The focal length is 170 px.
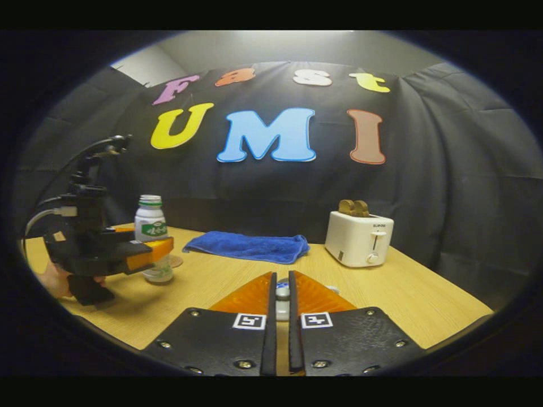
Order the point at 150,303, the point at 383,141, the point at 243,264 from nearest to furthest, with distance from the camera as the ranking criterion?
the point at 150,303, the point at 243,264, the point at 383,141

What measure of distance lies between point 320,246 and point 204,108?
89.0 centimetres

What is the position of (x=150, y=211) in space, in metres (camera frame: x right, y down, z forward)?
(-0.188, 0.009, 0.214)

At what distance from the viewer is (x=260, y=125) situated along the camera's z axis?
0.633m

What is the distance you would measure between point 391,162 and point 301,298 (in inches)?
29.03

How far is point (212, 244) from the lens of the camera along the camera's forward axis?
0.489 metres

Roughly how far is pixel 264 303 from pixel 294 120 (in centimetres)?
70.8

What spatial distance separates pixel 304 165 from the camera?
2.051ft

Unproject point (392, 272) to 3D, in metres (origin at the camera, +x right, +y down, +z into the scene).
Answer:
(0.351, 0.213, 0.353)

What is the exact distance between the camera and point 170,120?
68.2 cm

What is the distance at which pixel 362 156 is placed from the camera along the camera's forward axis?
58.9 cm

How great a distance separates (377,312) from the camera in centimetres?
5.5

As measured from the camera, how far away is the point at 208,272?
1.164 feet

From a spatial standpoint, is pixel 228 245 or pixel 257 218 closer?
pixel 228 245

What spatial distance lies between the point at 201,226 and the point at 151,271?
51.0 centimetres

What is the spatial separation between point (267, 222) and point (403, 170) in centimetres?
65.9

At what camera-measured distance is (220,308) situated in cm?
7.6

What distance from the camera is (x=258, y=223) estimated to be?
2.201 ft

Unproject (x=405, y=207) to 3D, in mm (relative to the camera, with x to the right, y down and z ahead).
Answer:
(577, 1, 558)

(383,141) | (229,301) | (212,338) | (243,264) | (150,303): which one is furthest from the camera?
(383,141)

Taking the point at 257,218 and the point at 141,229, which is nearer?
the point at 141,229

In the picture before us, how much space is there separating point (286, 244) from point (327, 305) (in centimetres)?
45.1

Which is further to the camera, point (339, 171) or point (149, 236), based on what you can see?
point (339, 171)
